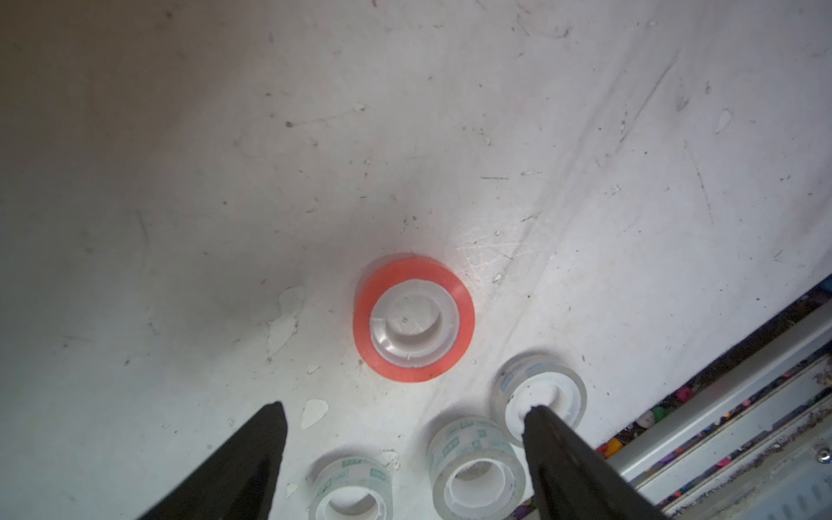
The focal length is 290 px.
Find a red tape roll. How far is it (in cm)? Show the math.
Position in the image: (417, 268)
Endpoints: (414, 257), (414, 382)
Size in pixels = 382 − 257 = 125 px
True size ≈ 5.5 cm
Distance = focal length × true size ÷ size in pixels = 290 × 5.5 ÷ 125 = 12.8 cm
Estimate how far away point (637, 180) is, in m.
0.13
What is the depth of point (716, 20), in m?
0.12
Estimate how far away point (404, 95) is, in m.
0.11
